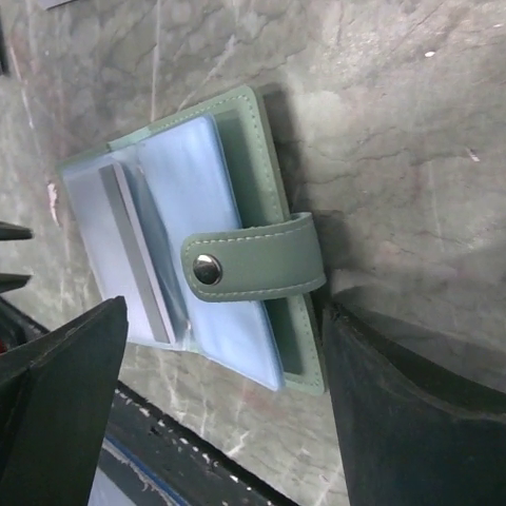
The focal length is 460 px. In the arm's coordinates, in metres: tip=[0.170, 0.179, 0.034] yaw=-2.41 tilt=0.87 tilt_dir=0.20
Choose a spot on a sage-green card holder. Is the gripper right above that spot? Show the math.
Sage-green card holder: pixel (255, 263)
Going straight down, the gripper lands at: (239, 299)
Error right in the image ≈ 0.014 m
Error up in the image ≈ 0.021 m
Image right, in the arm's axes = (cos(yaw), sin(yaw)) = (cos(-2.41), sin(-2.41)) = (-0.744, -0.668)
Image up, in the arm's axes = (-sin(yaw), cos(yaw)) = (0.668, -0.744)
Move = error right × image right + error up × image up = 0.014 × (-0.744, -0.668) + 0.021 × (0.668, -0.744) = (0.004, -0.025) m
New position = tip + move = (0.170, 0.179) + (0.004, -0.025) = (0.174, 0.154) m
Distance to move = √(0.004² + (-0.025)²) = 0.025 m
Lined up (within 0.02 m)? 0.025 ≥ 0.02, so no
